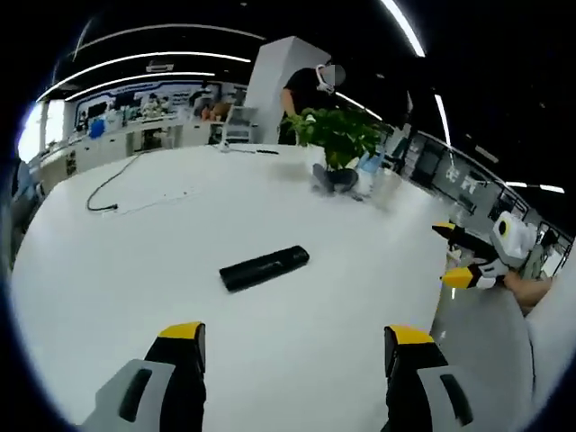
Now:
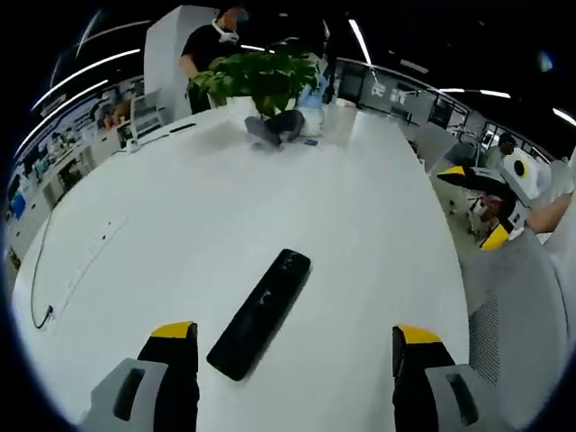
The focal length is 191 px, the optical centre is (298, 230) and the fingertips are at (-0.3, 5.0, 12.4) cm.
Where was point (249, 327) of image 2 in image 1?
[249, 276]
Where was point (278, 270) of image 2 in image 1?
[288, 254]
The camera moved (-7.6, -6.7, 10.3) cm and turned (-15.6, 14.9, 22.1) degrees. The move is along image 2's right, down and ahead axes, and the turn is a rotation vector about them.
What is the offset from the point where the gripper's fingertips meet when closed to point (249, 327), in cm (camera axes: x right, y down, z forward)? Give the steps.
Match in image 1: (249, 276)
Lens distortion: too large to triangulate
Estimated depth ~ 15.8 cm
Right of the camera ~ -4.5 cm
Down from the camera ~ 9.0 cm
From the fingertips = (right, down, depth) - fingertips = (-4.5, 9.0, 15.8) - (-0.3, 5.0, 12.4) = (-4.2, 4.0, 3.4) cm
Between the fingers? no
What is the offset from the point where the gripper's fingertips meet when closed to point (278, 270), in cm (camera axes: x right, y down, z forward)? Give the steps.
Match in image 1: (288, 254)
Lens distortion: small
Corrected for the turn = (288, 254) rotated by (15.6, -14.9, -22.1) degrees = (237, 215)
Shift in y = 215 - 270 = -55 px
Pixels from centre = 215 - 230 = -15 px
Depth = (focal length * move down - pixels from centre * move ahead) / shift = (191 * (-6.7) - (-15) * 10.3) / (-55) = (-1279.7 - (-154.5)) / (-55) = -1125.2 / (-55) = 20.5 cm
Right of the camera = (x - centre x) * depth / focal length = (278 - 298) * 20.5 / 191 = -2.1 cm
Down from the camera = (y - centre y) * depth / focal length = (270 - 230) * 20.5 / 191 = 4.3 cm
From the fingertips = (right, down, depth) - fingertips = (-2.1, 4.3, 20.5) - (-0.3, 5.0, 12.4) = (-1.8, -0.7, 8.1) cm
Between the fingers? no
